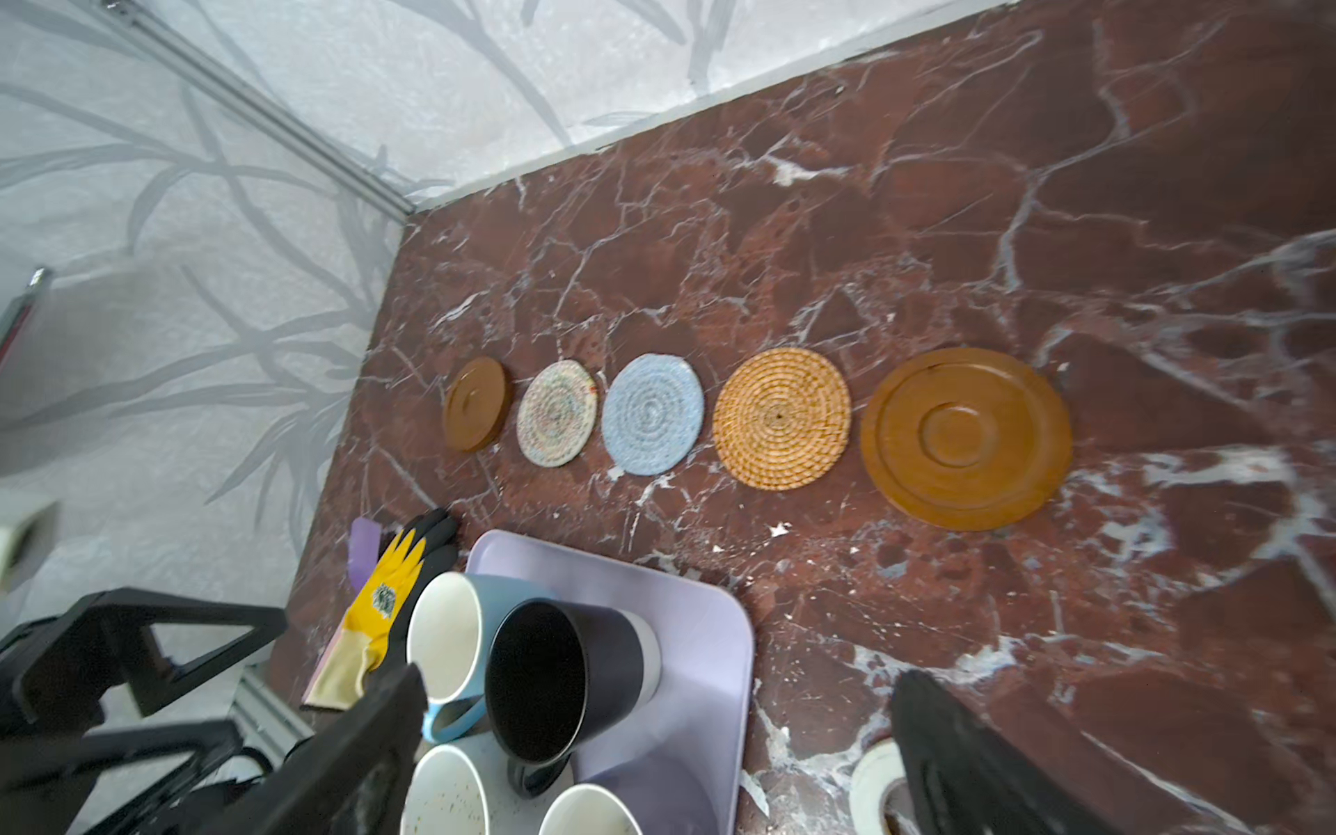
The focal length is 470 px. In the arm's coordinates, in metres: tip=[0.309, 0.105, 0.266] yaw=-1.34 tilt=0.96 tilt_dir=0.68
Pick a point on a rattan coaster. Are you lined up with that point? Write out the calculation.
Rattan coaster: at (781, 410)
Going straight down, the gripper lands at: (857, 632)
Offset right in the picture ≈ -0.032 m
Offset up in the picture ≈ 0.147 m
Picture right, in the arm's axes = (cos(yaw), sin(yaw)) = (cos(-1.34), sin(-1.34)) = (0.229, -0.973)
Picture up, in the arm's axes = (-sin(yaw), cos(yaw)) = (0.973, 0.229)
Move = offset right × picture right + offset up × picture up = -0.032 × (0.229, -0.973) + 0.147 × (0.973, 0.229) = (0.136, 0.065) m
New position = tip + move = (0.309, 0.105) + (0.136, 0.065) = (0.445, 0.170) m
Length of the move = √(0.136² + 0.065²) = 0.151 m
Lined up (within 0.02 m)? 0.151 ≥ 0.02, so no
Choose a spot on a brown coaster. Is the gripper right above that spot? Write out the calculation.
Brown coaster: at (967, 427)
Going straight down, the gripper lands at: (857, 632)
Offset right in the picture ≈ 0.082 m
Offset up in the picture ≈ 0.111 m
Picture right, in the arm's axes = (cos(yaw), sin(yaw)) = (cos(-1.34), sin(-1.34)) = (0.229, -0.973)
Picture up, in the arm's axes = (-sin(yaw), cos(yaw)) = (0.973, 0.229)
Move = offset right × picture right + offset up × picture up = 0.082 × (0.229, -0.973) + 0.111 × (0.973, 0.229) = (0.127, -0.054) m
New position = tip + move = (0.309, 0.105) + (0.127, -0.054) = (0.436, 0.051) m
Length of the move = √(0.127² + (-0.054)²) = 0.138 m
Lined up (within 0.02 m)? 0.138 ≥ 0.02, so no
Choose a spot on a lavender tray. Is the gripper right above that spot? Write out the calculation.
Lavender tray: at (689, 723)
Going straight down, the gripper lands at: (857, 632)
Offset right in the picture ≈ -0.121 m
Offset up in the picture ≈ -0.058 m
Picture right, in the arm's axes = (cos(yaw), sin(yaw)) = (cos(-1.34), sin(-1.34)) = (0.229, -0.973)
Picture up, in the arm's axes = (-sin(yaw), cos(yaw)) = (0.973, 0.229)
Move = offset right × picture right + offset up × picture up = -0.121 × (0.229, -0.973) + (-0.058) × (0.973, 0.229) = (-0.084, 0.104) m
New position = tip + move = (0.309, 0.105) + (-0.084, 0.104) = (0.225, 0.209) m
Length of the move = √((-0.084)² + 0.104²) = 0.134 m
Lined up (within 0.02 m)? 0.134 ≥ 0.02, so no
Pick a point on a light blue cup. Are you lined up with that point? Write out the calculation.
Light blue cup: at (480, 601)
Going straight down, the gripper lands at: (857, 632)
Offset right in the picture ≈ -0.230 m
Offset up in the picture ≈ 0.020 m
Picture right, in the arm's axes = (cos(yaw), sin(yaw)) = (cos(-1.34), sin(-1.34)) = (0.229, -0.973)
Picture up, in the arm's axes = (-sin(yaw), cos(yaw)) = (0.973, 0.229)
Move = offset right × picture right + offset up × picture up = -0.230 × (0.229, -0.973) + 0.020 × (0.973, 0.229) = (-0.033, 0.228) m
New position = tip + move = (0.309, 0.105) + (-0.033, 0.228) = (0.276, 0.333) m
Length of the move = √((-0.033)² + 0.228²) = 0.230 m
Lined up (within 0.02 m)? 0.230 ≥ 0.02, so no
